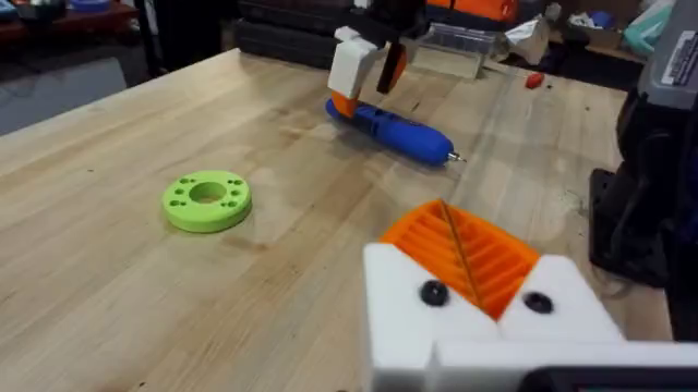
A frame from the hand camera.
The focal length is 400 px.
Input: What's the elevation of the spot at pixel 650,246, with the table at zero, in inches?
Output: 0.7 inches.
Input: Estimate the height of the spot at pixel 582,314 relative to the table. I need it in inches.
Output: 8.0 inches.
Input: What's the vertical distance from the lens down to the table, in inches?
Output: 11.2 inches.
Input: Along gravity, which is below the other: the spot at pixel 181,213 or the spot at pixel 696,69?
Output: The spot at pixel 181,213.
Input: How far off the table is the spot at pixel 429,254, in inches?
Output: 7.5 inches.
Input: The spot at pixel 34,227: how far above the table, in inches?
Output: 0.0 inches.
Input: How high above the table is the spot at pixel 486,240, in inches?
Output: 7.6 inches.
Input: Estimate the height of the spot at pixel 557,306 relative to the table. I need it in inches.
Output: 8.0 inches.
